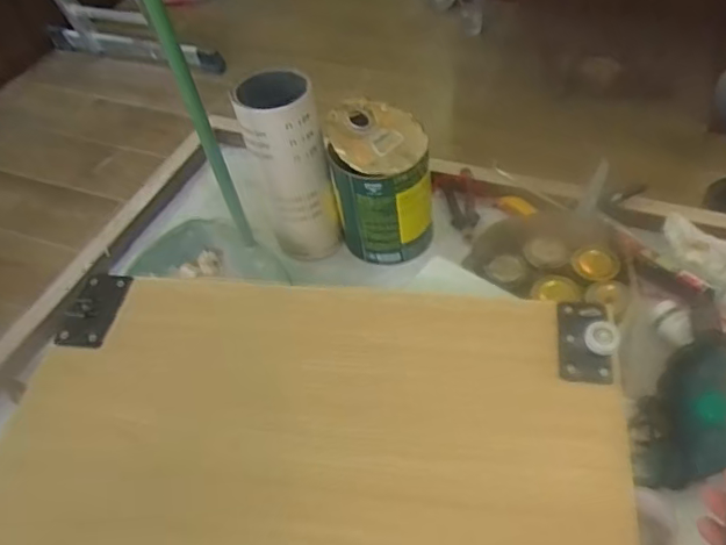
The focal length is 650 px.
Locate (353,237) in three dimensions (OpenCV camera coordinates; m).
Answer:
(-0.014, -0.058, 1.102)

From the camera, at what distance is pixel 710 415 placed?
80.8 centimetres

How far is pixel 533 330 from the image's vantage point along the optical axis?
0.562 meters

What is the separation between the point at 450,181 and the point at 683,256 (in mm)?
424

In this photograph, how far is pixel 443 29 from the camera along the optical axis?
2.300 metres

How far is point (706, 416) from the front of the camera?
0.808 m

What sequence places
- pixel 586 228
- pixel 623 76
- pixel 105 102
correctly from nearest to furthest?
pixel 586 228 < pixel 623 76 < pixel 105 102

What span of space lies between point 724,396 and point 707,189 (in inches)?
38.00

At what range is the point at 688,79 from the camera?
6.567 feet

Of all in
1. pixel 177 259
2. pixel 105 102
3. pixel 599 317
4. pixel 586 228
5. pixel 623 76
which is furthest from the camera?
pixel 105 102

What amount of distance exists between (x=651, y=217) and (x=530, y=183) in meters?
0.222

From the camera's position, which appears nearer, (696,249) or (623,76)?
(696,249)

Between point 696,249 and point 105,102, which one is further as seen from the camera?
point 105,102

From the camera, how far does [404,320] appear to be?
58.3cm

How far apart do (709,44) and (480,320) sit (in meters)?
1.882

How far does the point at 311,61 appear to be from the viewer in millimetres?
2224

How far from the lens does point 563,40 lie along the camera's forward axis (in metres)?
2.110

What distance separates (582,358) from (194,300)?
0.357 meters

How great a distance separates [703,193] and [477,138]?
2.075 ft

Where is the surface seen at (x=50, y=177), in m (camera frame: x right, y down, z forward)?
(-0.893, -0.273, 1.964)

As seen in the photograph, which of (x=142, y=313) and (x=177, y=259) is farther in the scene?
(x=177, y=259)

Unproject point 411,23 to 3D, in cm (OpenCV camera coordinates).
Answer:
(17.6, -88.3, 232.1)

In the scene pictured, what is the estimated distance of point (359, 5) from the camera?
7.953ft
